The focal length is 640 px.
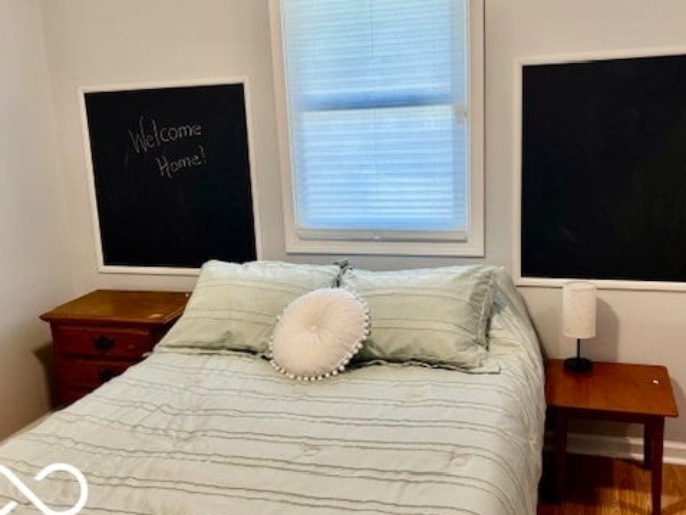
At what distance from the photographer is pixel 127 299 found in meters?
3.16

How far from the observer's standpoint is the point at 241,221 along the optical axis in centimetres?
307

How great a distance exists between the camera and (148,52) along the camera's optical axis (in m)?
3.05

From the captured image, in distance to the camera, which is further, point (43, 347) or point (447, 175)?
point (43, 347)

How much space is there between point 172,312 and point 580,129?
74.9 inches

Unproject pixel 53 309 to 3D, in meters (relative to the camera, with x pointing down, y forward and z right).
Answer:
(0.25, 3.22, -1.43)

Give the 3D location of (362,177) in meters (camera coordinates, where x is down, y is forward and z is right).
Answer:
(-0.36, 2.85, 0.09)

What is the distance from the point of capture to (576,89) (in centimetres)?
251

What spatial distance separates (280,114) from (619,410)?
1841mm

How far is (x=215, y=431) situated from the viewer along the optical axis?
1892 mm

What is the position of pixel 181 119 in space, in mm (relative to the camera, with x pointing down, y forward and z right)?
(-654, 3058, -765)

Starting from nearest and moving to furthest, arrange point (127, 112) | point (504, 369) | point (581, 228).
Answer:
1. point (504, 369)
2. point (581, 228)
3. point (127, 112)

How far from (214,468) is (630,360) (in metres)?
1.82

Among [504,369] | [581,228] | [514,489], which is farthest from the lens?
[581,228]

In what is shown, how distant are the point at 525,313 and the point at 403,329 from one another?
2.14ft

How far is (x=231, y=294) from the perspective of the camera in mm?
2584

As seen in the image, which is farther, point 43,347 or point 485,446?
point 43,347

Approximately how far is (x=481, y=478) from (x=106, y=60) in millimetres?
2637

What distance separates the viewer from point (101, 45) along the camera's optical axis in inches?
123

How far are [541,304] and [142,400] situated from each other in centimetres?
164

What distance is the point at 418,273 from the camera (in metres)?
2.55

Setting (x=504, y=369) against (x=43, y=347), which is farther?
(x=43, y=347)

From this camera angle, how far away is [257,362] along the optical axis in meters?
2.42
